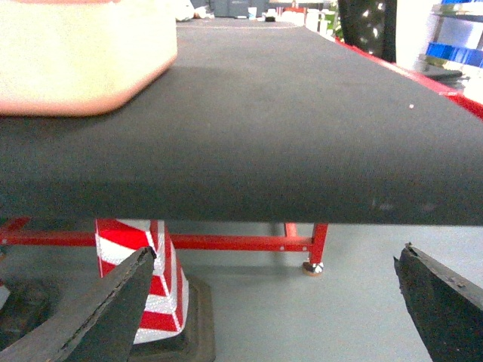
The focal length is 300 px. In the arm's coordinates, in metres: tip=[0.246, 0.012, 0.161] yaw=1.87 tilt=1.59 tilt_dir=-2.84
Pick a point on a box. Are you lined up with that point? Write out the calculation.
Box: at (84, 52)
Spot straight below the gripper: (269, 310)
Gap right in the picture ≈ -0.138 m
Gap up in the picture ≈ 0.176 m
Picture right, in the arm's axes = (cos(yaw), sin(yaw)) = (cos(1.87), sin(1.87)) = (-0.295, 0.956)
Picture up, in the arm's axes = (-sin(yaw), cos(yaw)) = (-0.956, -0.295)
Move = gap right * picture right + gap up * picture up = -0.138 * (-0.295, 0.956) + 0.176 * (-0.956, -0.295) = (-0.128, -0.184) m
New position = tip + move = (0.246, 0.012) + (-0.128, -0.184) = (0.118, -0.172) m
Distance to move = sqrt((-0.128)^2 + (-0.184)^2) = 0.224 m
Lined up (within 0.02 m)? 0.224 >= 0.02, so no
